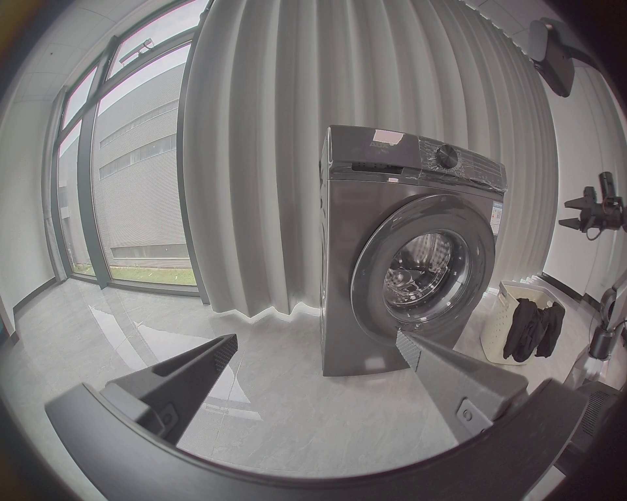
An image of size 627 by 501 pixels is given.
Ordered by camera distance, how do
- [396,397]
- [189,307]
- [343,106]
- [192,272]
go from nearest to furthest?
[396,397], [343,106], [189,307], [192,272]

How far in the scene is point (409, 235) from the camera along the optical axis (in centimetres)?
36.7

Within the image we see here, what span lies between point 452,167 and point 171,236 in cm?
159.3

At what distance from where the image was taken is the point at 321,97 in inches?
23.60

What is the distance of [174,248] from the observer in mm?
1093

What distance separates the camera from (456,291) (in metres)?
0.444

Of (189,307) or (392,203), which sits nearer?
(392,203)

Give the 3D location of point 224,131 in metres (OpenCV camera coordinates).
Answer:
(-0.399, -0.540, 0.615)

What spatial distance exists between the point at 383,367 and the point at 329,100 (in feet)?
3.876

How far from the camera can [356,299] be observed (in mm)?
413

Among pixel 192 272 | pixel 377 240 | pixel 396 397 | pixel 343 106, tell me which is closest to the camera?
pixel 377 240

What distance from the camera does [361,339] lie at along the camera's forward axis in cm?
50.5

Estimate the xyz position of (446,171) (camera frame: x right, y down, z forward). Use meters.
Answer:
(0.329, -0.195, 0.328)

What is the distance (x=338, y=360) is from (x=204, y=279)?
0.809 metres

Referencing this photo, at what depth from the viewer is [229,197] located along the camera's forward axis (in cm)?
70.9

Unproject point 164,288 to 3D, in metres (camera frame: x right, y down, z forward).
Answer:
(-1.230, 0.320, 1.112)

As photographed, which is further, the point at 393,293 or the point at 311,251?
the point at 311,251

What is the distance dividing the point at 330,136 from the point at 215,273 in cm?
88.9

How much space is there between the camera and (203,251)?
811 mm

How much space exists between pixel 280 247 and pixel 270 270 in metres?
0.174

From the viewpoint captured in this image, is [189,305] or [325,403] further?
[189,305]

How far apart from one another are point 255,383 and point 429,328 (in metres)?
0.692

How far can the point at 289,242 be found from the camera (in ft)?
2.723
